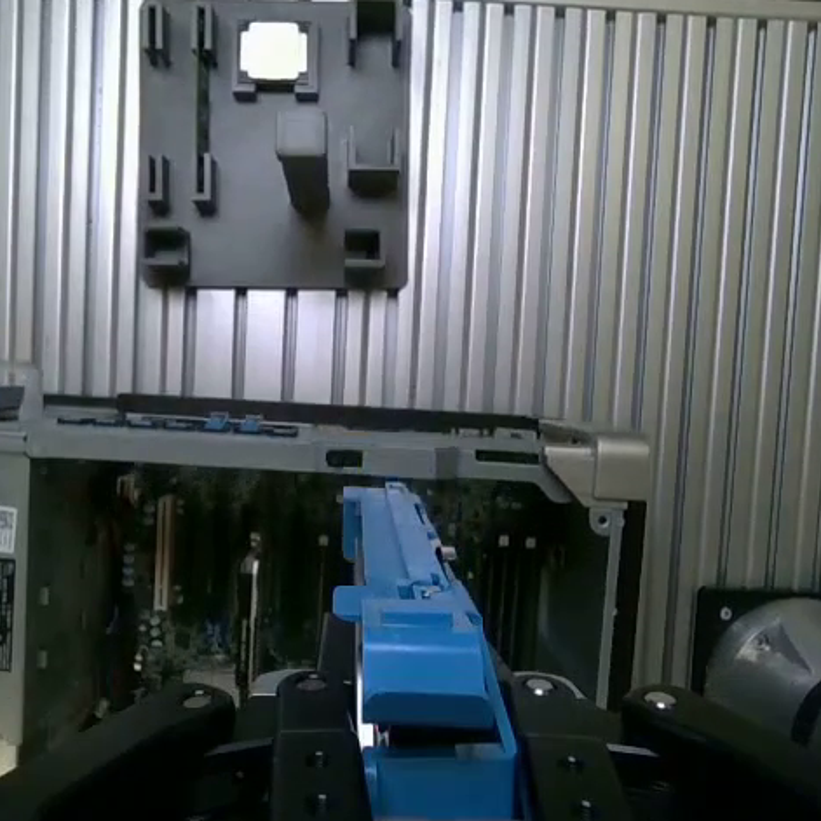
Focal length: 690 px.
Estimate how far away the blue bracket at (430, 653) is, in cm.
11.8
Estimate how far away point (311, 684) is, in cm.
11.7
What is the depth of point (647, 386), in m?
0.550
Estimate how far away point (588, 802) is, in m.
0.085
